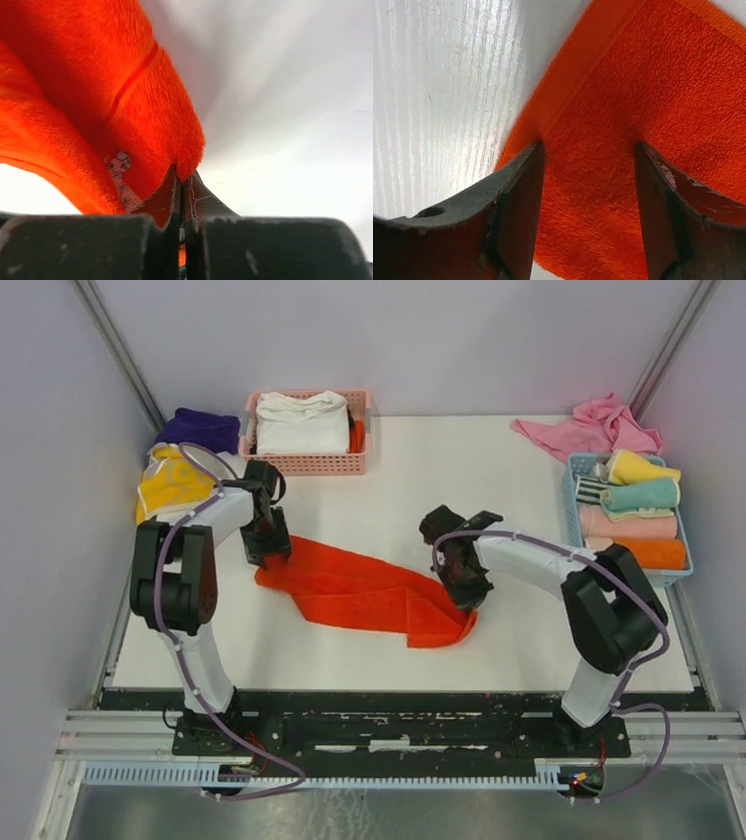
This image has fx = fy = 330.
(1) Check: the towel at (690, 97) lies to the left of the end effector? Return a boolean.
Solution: False
